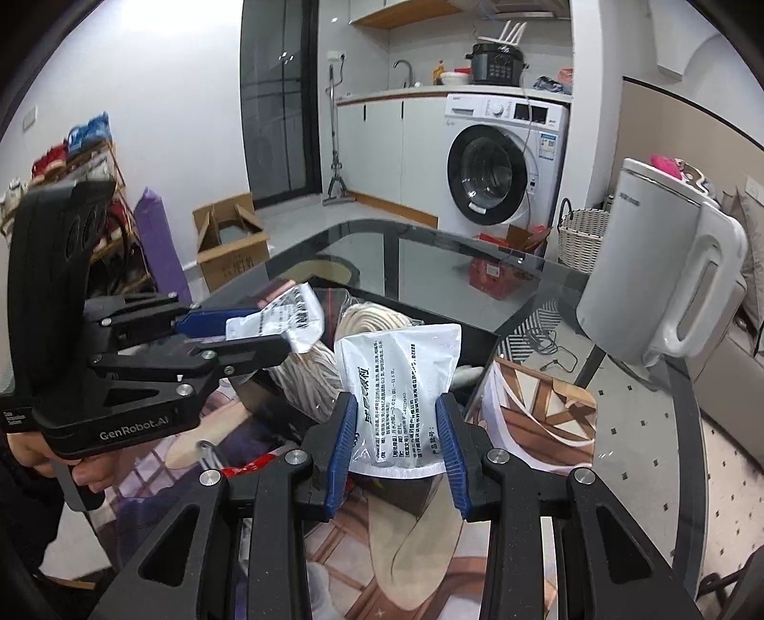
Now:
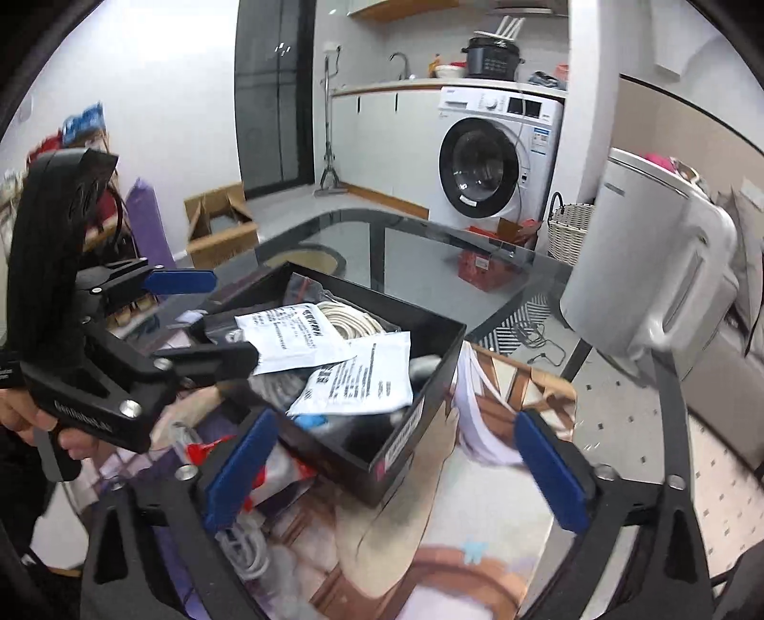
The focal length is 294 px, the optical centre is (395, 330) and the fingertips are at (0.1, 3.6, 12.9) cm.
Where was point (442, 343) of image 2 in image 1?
[476, 353]
